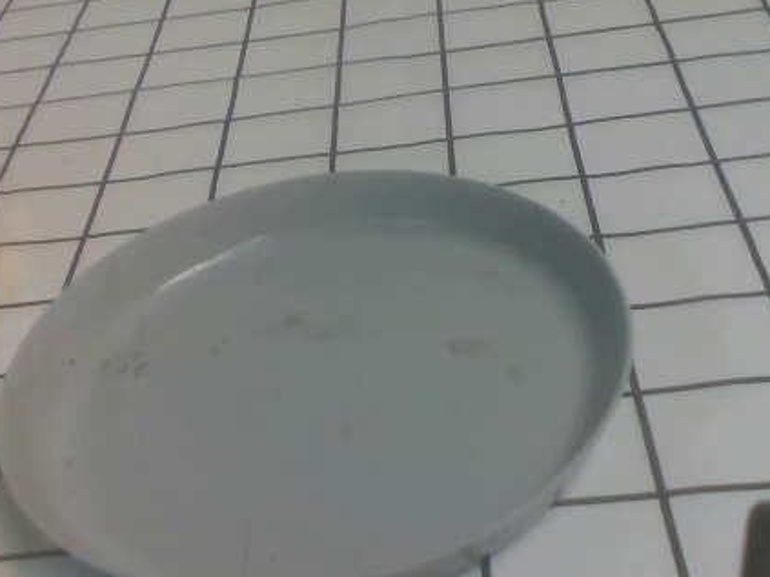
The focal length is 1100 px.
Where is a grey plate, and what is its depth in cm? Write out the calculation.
Pixel: (312, 377)
Opposite edges: (2, 472), (628, 316)
Size in pixels = sqrt((628 - 2)^2 + (472 - 316)^2) = 645 px
True size: about 19.8 cm
Distance = focal length * true size / size in pixels = 1100 * 19.8 / 645 = 33.8 cm
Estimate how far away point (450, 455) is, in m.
0.333
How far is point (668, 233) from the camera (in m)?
0.417
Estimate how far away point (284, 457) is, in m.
0.342
